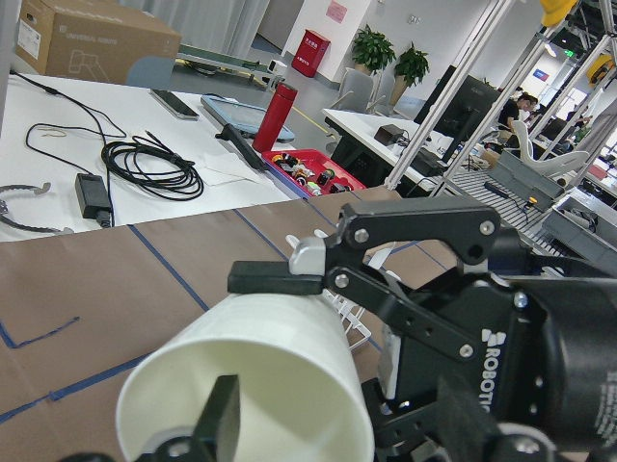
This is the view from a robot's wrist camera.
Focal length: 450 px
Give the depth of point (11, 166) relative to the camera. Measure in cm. About 82.3 cm
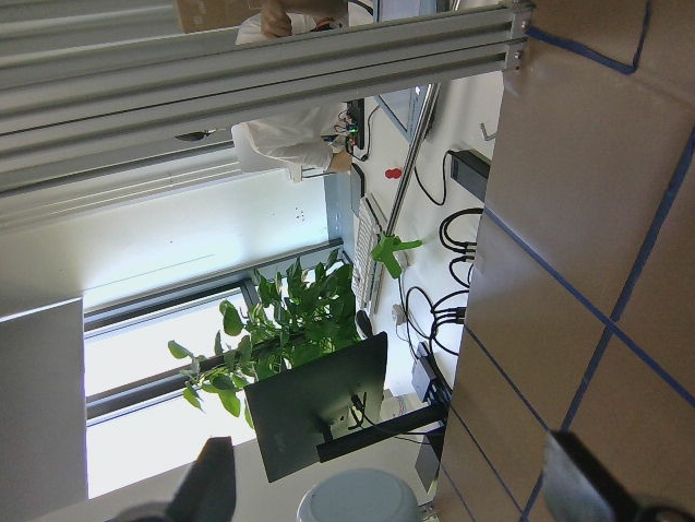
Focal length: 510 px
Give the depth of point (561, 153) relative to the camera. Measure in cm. About 53.6 cm
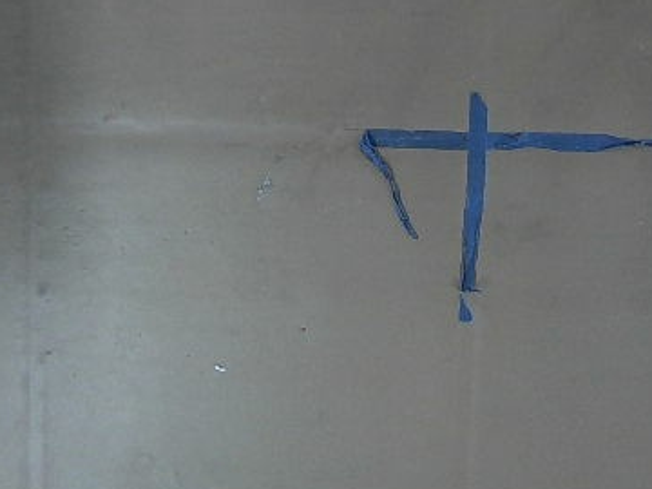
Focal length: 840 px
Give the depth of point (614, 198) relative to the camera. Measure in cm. About 46.8 cm
